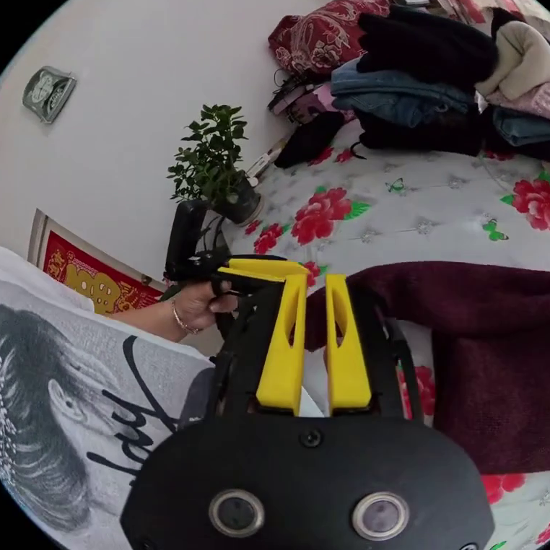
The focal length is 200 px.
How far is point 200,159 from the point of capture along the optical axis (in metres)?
0.664

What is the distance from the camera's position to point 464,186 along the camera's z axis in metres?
0.259

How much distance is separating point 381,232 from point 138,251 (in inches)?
50.71

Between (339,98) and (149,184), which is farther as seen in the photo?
(149,184)

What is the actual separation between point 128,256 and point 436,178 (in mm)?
1472

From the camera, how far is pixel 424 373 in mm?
196

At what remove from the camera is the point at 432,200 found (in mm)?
303

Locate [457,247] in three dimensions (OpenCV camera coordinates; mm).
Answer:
(288, -46, 235)

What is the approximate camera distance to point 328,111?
0.712m

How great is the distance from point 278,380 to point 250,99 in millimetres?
1315

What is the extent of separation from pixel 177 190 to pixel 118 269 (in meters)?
0.920

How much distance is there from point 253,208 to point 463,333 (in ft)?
2.554

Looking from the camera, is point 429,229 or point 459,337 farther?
point 429,229

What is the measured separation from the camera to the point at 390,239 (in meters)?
0.335

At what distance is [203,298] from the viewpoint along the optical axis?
257 millimetres

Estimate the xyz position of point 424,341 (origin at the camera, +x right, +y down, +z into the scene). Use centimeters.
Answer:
(19.8, 9.0, 21.3)

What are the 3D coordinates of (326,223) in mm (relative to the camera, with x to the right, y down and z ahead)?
(128, -131, 489)

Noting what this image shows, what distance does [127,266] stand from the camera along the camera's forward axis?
1267mm

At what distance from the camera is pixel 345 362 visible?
6.6 cm

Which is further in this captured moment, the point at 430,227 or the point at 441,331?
the point at 430,227

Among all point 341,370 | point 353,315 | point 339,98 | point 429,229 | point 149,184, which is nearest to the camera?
point 341,370

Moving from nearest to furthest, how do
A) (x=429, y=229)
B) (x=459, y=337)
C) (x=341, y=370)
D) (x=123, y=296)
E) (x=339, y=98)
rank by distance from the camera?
(x=341, y=370) < (x=459, y=337) < (x=429, y=229) < (x=339, y=98) < (x=123, y=296)

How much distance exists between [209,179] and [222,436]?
2.221 feet
